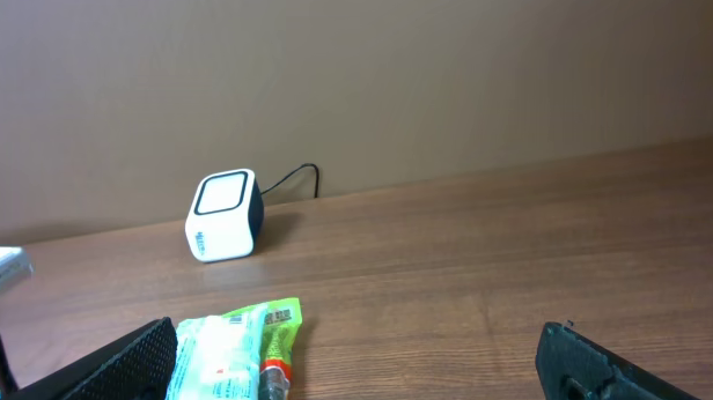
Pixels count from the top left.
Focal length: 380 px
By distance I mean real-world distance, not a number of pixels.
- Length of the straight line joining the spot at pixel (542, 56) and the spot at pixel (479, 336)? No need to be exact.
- In the real scene, the spot at pixel (542, 56) and the spot at pixel (479, 336) are separated by 42 cm, point to point.
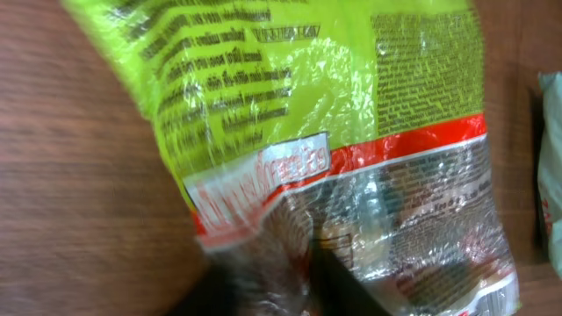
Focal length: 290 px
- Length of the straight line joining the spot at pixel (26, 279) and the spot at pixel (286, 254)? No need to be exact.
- In the real scene, the spot at pixel (26, 279) and the spot at pixel (286, 254) are separated by 7 cm, point to point.
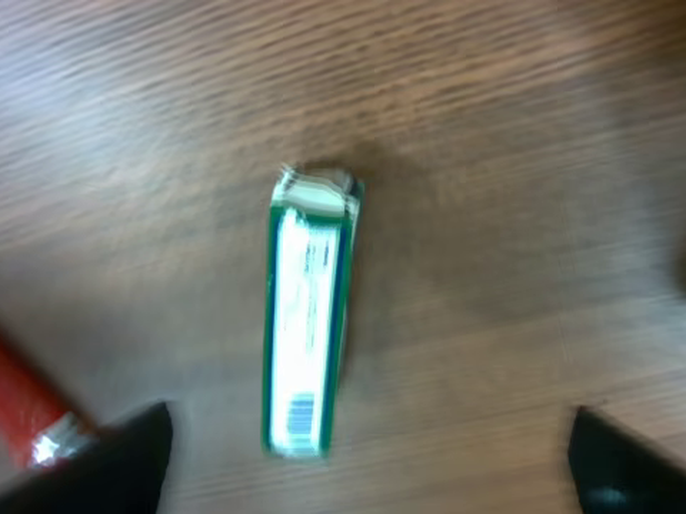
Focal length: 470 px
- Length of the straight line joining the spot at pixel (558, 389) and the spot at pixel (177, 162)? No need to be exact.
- In the real scene, the spot at pixel (558, 389) and the spot at pixel (177, 162) are separated by 17 cm, point to point.
